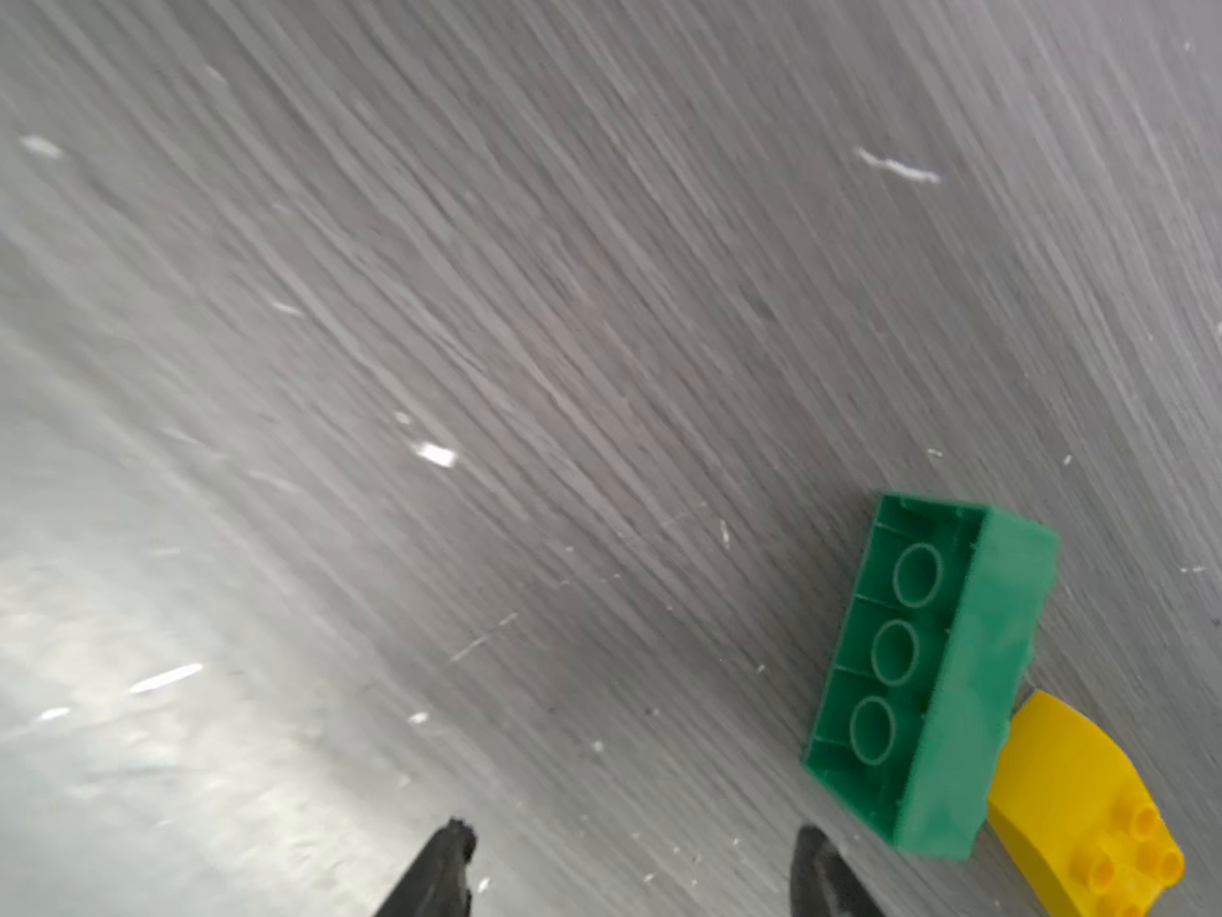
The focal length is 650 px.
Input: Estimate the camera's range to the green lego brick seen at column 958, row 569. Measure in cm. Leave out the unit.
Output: 13.1
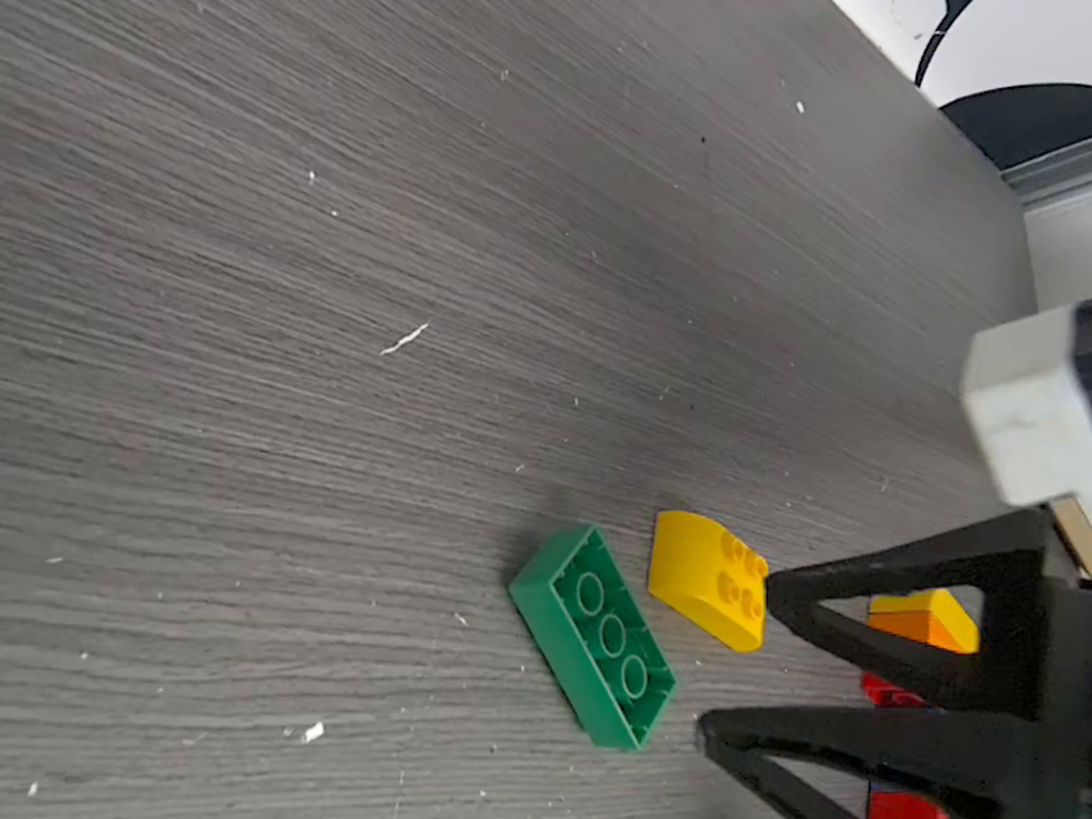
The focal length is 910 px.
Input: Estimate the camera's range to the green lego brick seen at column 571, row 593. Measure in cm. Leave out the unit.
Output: 29.5
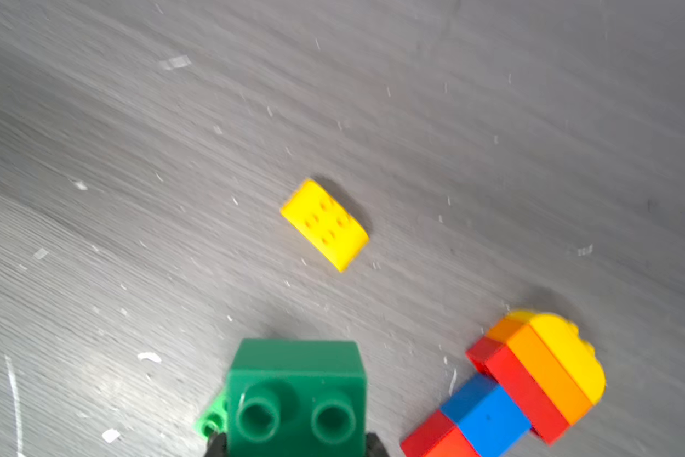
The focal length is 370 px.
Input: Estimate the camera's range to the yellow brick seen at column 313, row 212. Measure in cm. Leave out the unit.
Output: 26.0
